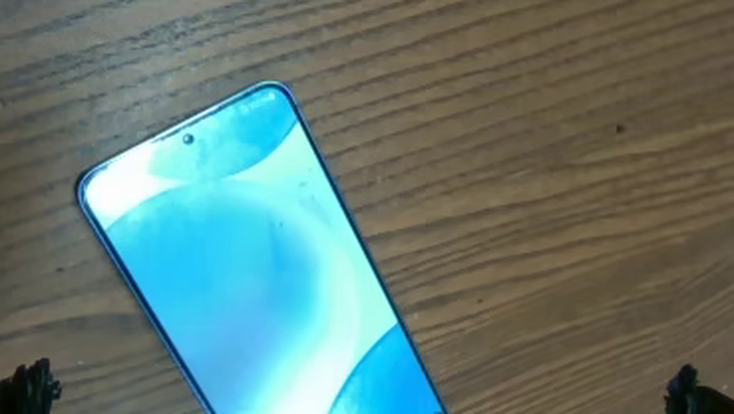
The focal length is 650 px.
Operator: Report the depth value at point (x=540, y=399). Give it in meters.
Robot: It's about 0.290 meters away.
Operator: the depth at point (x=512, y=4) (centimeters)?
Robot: 26.6 centimeters or so.
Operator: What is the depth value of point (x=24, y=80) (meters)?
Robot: I'd say 0.190 meters.
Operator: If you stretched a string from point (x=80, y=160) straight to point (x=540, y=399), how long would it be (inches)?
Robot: Estimated: 8.4 inches.
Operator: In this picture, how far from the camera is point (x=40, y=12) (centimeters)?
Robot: Roughly 19.1 centimeters from the viewpoint.
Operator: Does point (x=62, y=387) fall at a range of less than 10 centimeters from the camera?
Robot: no
